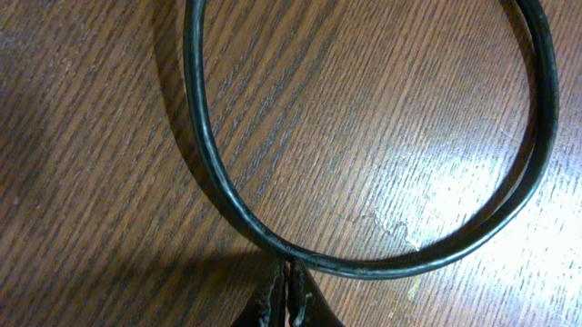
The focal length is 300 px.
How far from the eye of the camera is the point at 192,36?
9.3cm

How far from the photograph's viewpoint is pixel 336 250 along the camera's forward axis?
102 millimetres

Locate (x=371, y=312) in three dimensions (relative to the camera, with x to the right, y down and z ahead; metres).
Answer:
(0.029, 0.052, 0.103)

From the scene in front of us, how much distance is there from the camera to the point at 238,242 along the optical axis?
9.7cm

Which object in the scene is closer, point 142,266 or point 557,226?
point 142,266

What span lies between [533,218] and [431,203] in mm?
45

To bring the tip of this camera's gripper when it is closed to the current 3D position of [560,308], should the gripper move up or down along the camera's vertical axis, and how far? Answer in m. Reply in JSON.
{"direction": "down", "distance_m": 0.022}

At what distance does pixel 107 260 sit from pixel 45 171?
0.033 m

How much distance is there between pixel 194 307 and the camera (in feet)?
0.309

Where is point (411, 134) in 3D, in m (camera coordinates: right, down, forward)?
(0.046, -0.011, 0.110)

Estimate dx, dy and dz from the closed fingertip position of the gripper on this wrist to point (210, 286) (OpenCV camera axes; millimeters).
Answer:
(-25, 5, 0)

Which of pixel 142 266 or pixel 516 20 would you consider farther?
pixel 516 20

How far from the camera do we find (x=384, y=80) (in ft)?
0.357

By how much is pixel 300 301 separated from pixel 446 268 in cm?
7.2

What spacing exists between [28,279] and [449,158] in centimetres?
14.5

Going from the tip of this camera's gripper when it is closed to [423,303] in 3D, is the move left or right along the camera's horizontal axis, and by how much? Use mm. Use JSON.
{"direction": "right", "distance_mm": 49}

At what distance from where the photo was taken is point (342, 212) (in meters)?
0.104

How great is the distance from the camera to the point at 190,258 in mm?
95

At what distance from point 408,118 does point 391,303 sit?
0.222 feet

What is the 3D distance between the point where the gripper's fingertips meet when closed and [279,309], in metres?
0.024

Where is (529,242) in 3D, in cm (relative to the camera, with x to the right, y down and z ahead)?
(9.5, 3.2, 11.5)

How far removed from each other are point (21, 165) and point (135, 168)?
0.033 m

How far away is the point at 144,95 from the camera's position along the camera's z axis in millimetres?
95

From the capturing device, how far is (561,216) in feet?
0.388
